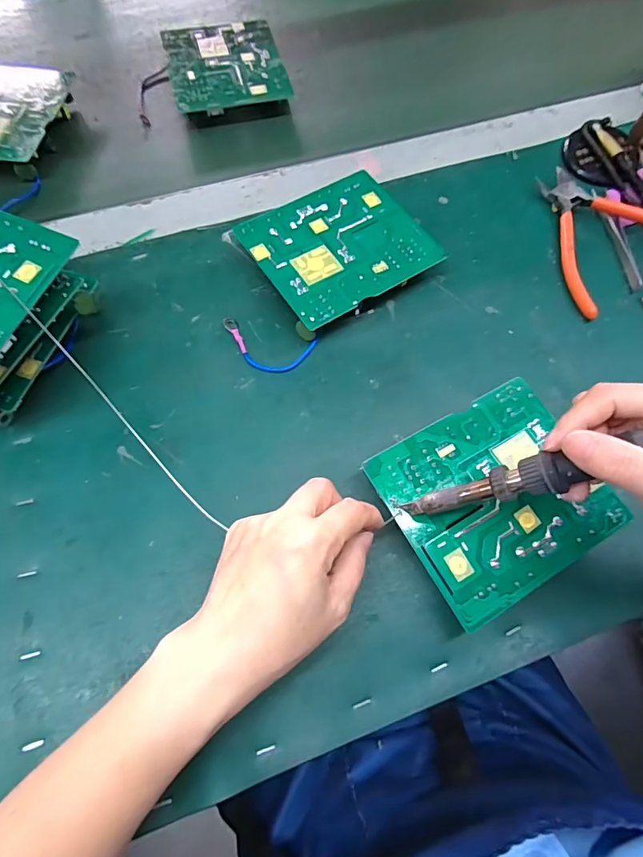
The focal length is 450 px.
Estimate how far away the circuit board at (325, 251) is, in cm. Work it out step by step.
Opposite edges: (270, 283), (404, 210)
Actual size ≈ 12.4 cm
Apparent size = √((404 − 270)² + (283 − 210)²) = 153 px
Distance = focal length × actual size ÷ apparent size = 450 × 12.4 ÷ 153 = 36.5 cm
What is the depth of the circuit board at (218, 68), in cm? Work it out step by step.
Opposite edges: (168, 80), (282, 59)
Actual size ≈ 11.9 cm
Apparent size = √((282 − 168)² + (80 − 59)²) = 116 px
Distance = focal length × actual size ÷ apparent size = 450 × 11.9 ÷ 116 = 46.2 cm
